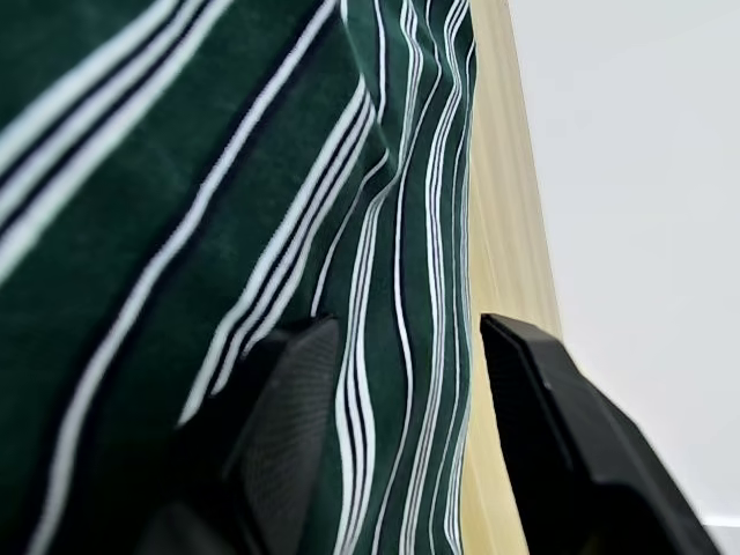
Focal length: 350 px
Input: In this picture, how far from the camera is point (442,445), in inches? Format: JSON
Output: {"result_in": 6.5}
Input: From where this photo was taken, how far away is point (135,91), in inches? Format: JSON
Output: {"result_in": 2.6}
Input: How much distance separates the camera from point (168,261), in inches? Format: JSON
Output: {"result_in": 2.8}
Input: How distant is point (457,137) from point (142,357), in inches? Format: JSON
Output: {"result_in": 7.6}
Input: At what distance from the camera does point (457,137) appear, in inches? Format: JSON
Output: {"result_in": 8.0}
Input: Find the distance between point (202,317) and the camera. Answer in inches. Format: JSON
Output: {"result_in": 3.0}
